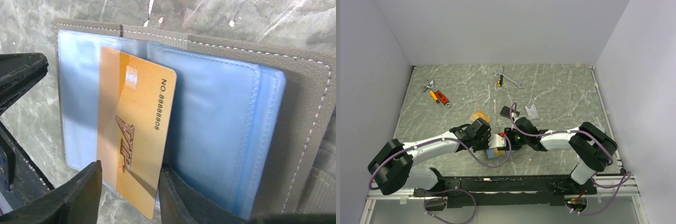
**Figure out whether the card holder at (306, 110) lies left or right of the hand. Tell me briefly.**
Right, as far as I can tell.

